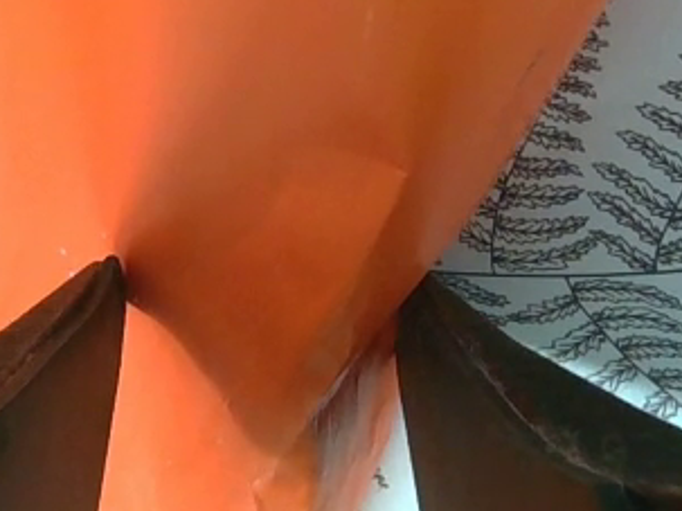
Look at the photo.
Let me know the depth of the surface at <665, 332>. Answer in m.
0.134

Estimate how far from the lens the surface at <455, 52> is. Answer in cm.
12.7

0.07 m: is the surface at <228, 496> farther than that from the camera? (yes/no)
Yes

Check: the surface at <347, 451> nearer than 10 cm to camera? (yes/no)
No

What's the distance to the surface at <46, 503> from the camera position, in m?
0.098

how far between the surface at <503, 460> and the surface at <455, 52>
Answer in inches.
2.5

